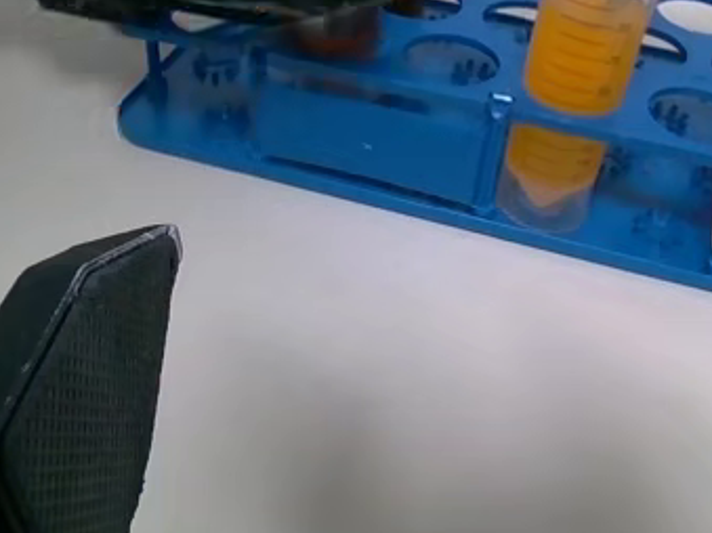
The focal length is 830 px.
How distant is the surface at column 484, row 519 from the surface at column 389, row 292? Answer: Approximately 6.9 centimetres.
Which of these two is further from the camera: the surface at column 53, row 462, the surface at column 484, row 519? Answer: The surface at column 484, row 519.
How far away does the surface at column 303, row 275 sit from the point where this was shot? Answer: Approximately 22.8 centimetres.
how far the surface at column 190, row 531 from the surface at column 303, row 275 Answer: Approximately 8.0 centimetres.
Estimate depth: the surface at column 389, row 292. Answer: Approximately 22.5 centimetres.
